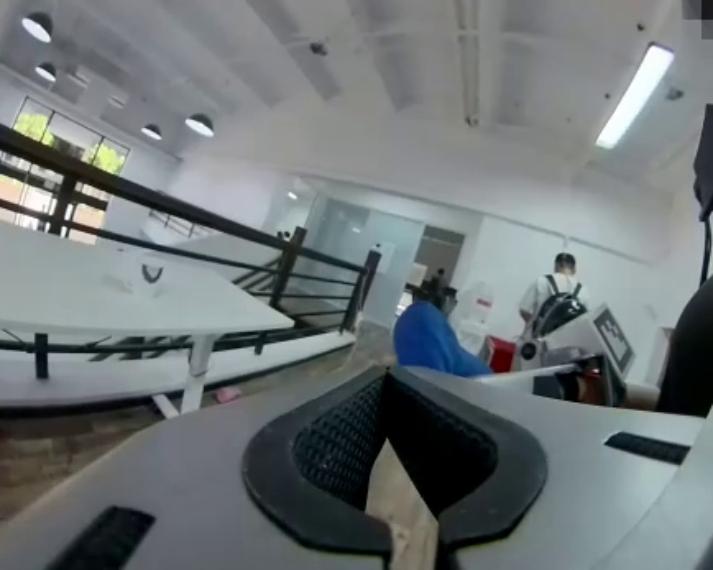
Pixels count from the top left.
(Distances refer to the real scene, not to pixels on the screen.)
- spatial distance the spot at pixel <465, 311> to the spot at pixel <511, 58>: 10 feet.
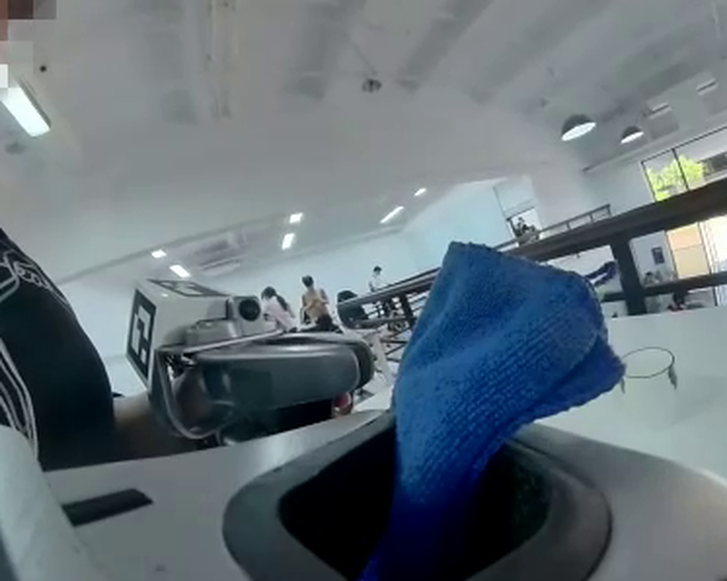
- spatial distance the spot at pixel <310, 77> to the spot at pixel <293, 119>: 2 feet.
